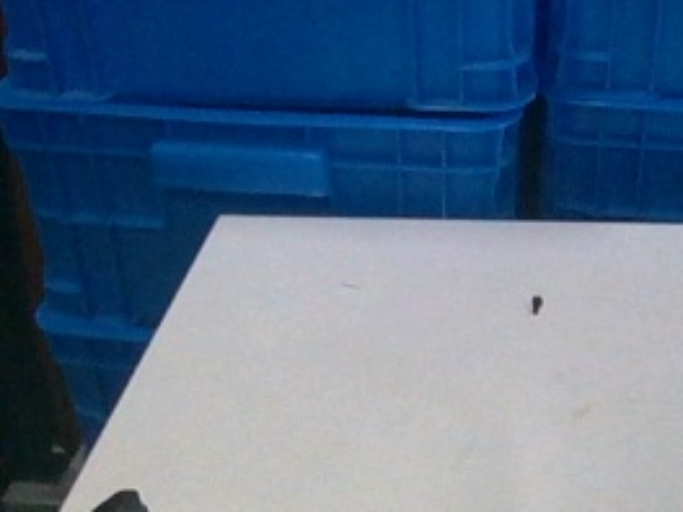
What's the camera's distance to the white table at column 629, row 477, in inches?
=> Estimated at 16.1 in.
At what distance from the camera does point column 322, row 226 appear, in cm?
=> Point column 322, row 226 sits about 60.0 cm away.
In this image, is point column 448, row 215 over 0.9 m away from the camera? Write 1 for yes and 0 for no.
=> 0
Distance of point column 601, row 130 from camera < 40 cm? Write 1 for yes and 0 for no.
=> 0
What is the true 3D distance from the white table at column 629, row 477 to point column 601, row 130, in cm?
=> I'd say 26.4 cm.
